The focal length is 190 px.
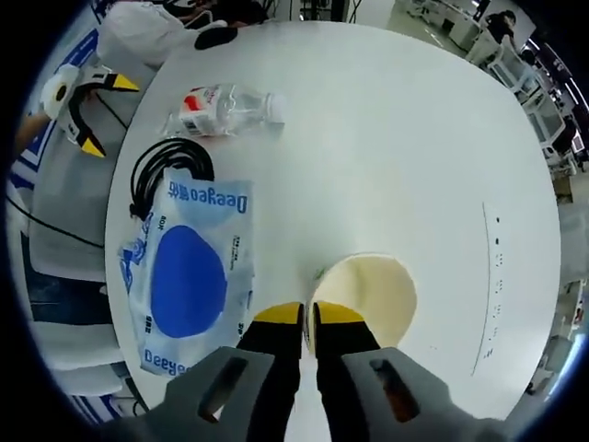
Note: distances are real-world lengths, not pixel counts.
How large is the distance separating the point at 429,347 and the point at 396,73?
16.02 inches

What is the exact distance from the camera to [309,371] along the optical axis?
153mm

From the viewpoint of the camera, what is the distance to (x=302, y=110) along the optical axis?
0.212m

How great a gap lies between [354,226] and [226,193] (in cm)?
12.2

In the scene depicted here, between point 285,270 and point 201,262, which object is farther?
point 285,270

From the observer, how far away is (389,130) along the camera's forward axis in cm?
20.8

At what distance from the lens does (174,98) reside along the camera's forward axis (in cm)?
22.5

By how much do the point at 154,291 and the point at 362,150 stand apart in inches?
10.20

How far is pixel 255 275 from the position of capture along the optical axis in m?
0.175

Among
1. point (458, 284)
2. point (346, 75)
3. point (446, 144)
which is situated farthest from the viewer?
point (346, 75)

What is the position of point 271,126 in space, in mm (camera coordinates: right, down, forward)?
(-37, -103, 208)

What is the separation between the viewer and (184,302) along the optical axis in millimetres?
138

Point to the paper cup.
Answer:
(368, 290)

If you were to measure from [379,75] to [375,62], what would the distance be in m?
0.045

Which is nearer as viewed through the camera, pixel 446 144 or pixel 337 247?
pixel 337 247

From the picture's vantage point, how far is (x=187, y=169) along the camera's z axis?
0.625 ft

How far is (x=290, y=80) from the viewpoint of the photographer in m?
0.225

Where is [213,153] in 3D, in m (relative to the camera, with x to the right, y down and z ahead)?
(-0.104, -0.072, 0.201)
